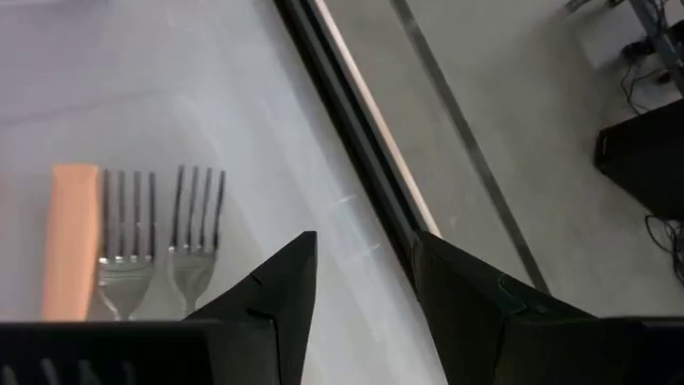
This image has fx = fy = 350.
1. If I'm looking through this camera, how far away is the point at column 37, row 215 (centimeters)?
about 16.0 centimeters
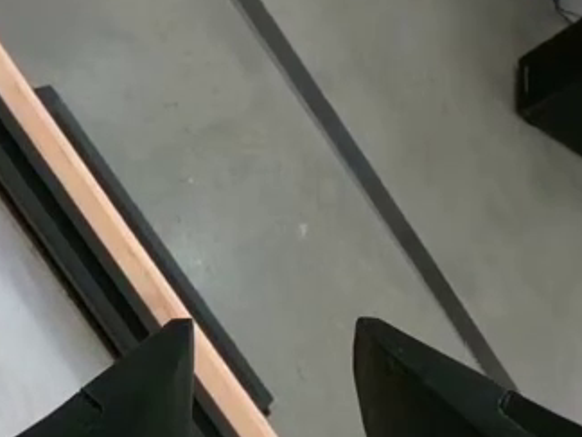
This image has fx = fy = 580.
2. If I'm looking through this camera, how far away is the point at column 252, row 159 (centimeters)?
about 144.2 centimeters
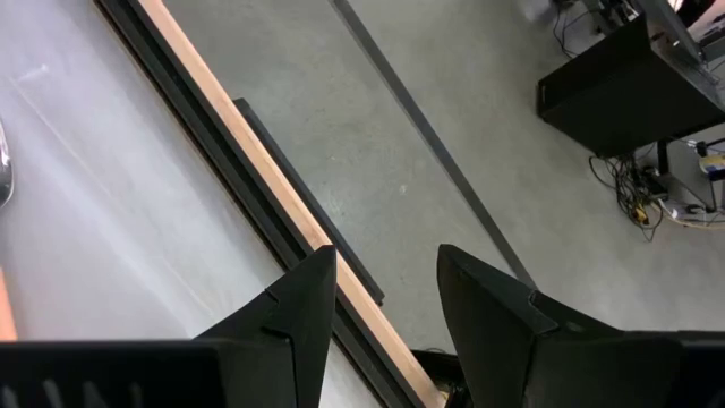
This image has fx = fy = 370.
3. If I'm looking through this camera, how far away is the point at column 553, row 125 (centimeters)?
about 205.6 centimeters
